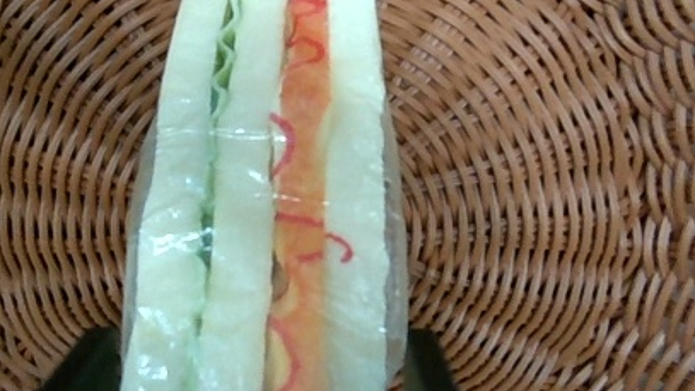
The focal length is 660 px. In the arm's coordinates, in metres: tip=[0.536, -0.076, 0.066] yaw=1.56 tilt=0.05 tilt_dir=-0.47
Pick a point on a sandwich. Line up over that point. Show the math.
Sandwich: at (265, 219)
Where the gripper would land: (264, 354)
Error right in the picture ~ 0.004 m
Error up in the picture ~ 0.044 m
Picture right, in the arm's axes = (cos(yaw), sin(yaw)) = (cos(1.56), sin(1.56)) = (0.011, 1.000)
Picture up, in the arm's axes = (-sin(yaw), cos(yaw)) = (-1.000, 0.011)
Move = error right * picture right + error up * picture up = 0.004 * (0.011, 1.000) + 0.044 * (-1.000, 0.011) = (-0.044, 0.004) m
Goal = tip + move = (0.536, -0.076) + (-0.044, 0.004) = (0.492, -0.072) m
Distance to move = sqrt((-0.044)**2 + 0.004**2) = 0.044 m
Lined up already (within 0.02 m)? 0.044 >= 0.02, so no
